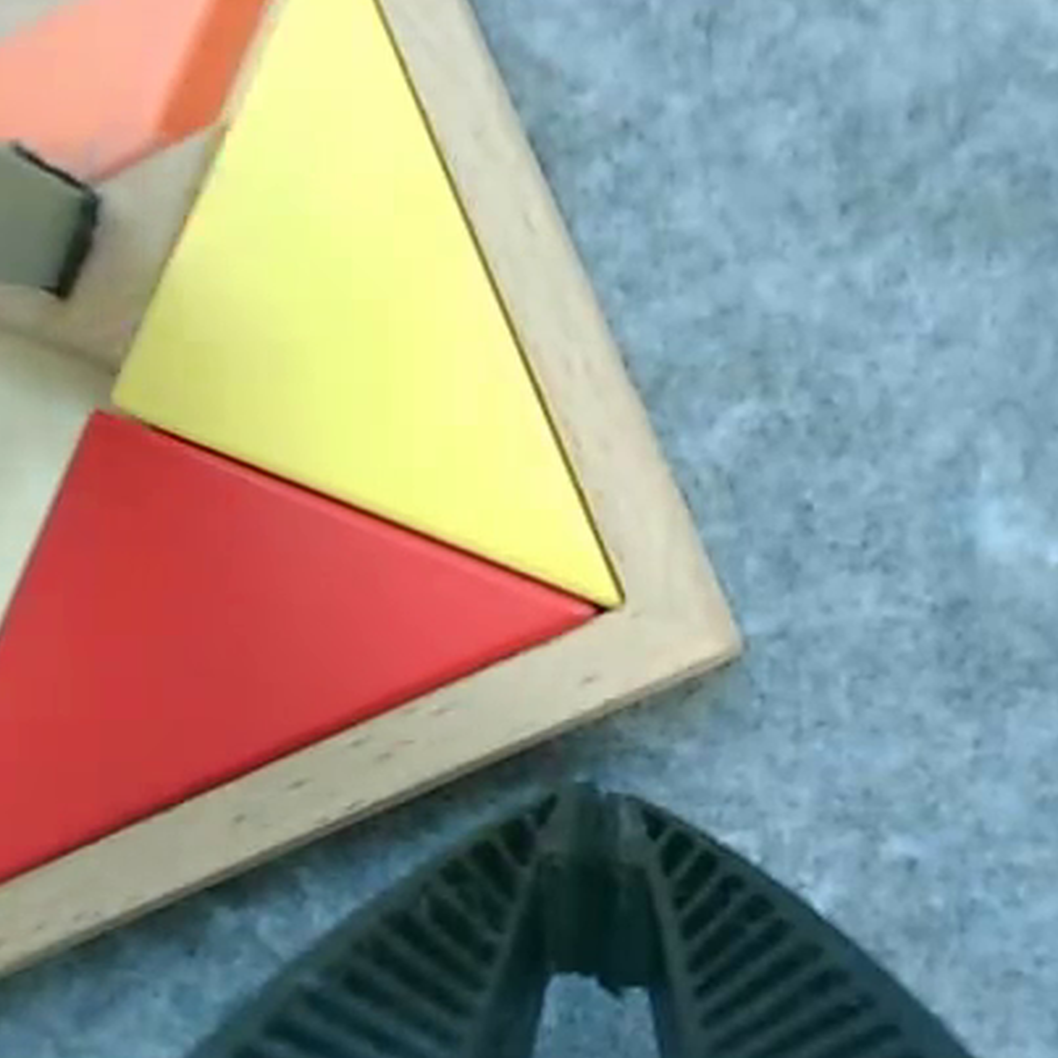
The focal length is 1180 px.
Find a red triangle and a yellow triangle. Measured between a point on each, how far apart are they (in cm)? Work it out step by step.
Red triangle: at (211, 618), depth ≈ 13.8 cm
Yellow triangle: at (321, 342), depth ≈ 14.0 cm
Offset in the image plane ≈ 3.5 cm
Depth offset = 14.0 - 13.8 = 0.2 cm
Total distance = √(offset in the image plane² + depth offset²) = √(3.5² + 0.2²) = 3.5 cm
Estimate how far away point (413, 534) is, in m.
0.137
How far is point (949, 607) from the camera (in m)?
0.134
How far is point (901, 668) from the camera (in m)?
0.134
